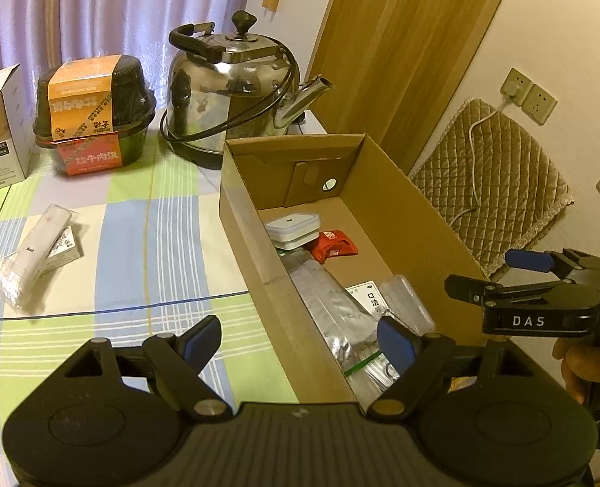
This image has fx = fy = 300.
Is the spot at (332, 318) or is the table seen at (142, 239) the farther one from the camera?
The table seen at (142, 239)

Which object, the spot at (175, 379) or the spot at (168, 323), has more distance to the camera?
The spot at (168, 323)

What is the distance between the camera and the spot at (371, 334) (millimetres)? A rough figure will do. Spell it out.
Two hundred seventy-nine millimetres

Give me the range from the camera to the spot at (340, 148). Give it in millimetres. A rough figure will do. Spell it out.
Four hundred eight millimetres

